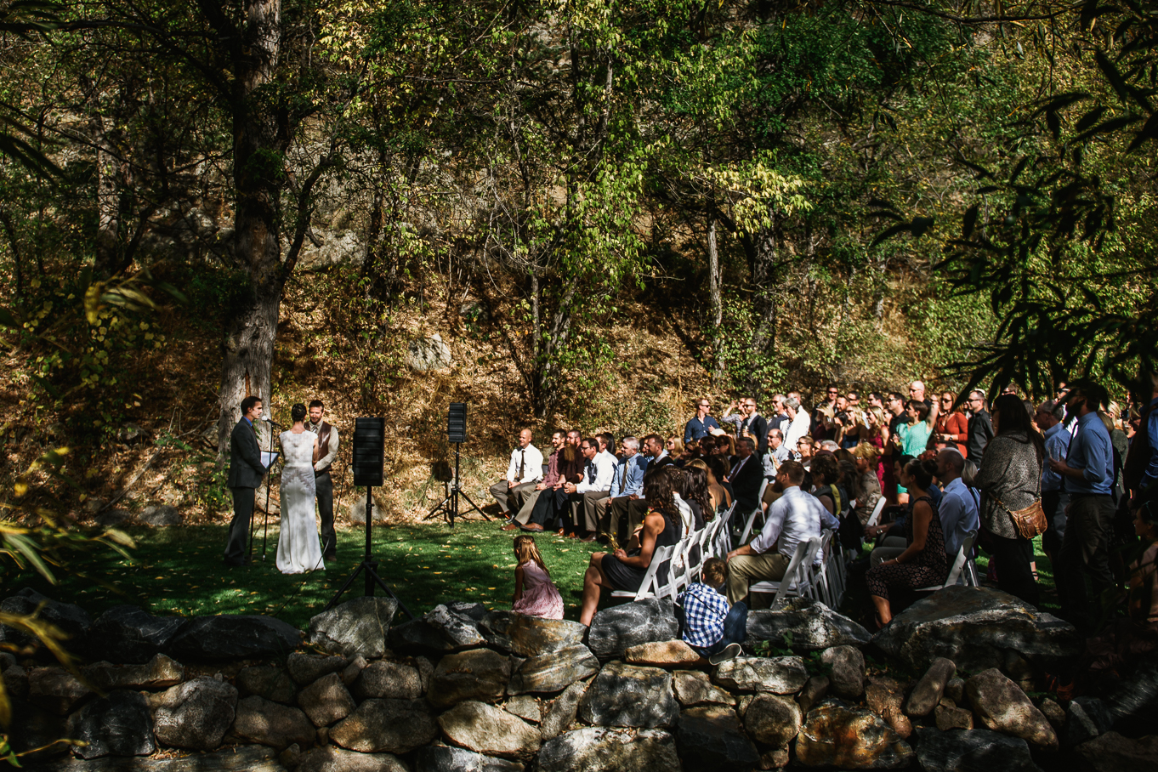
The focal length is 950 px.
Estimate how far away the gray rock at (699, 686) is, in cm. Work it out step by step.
Edges: (674, 696), (732, 695)
True span ≈ 35.6 cm
Span in the image = √((732 − 674)² + (696 − 695)²) = 58 px
Distance = focal length × true span / span in the image = 950 × 35.6 / 58 = 583.1 cm
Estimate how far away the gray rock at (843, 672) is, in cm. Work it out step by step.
Edges: (844, 644), (844, 698)
True span ≈ 32.0 cm
Span in the image = 698 − 644 = 54 px
Distance = focal length × true span / span in the image = 950 × 32.0 / 54 = 563.0 cm
